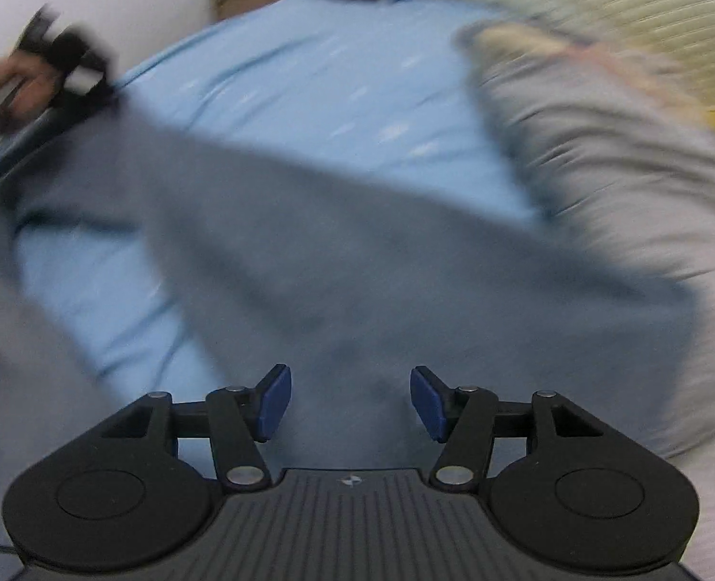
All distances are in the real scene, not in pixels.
A straight line from point (653,378) to point (322,109) would be 0.404 metres long.
Measured point to point, point (298,84) and point (358,52) are 0.171 metres apart.
As the crow flies, point (278,226) to point (147,373) is 0.139 metres.
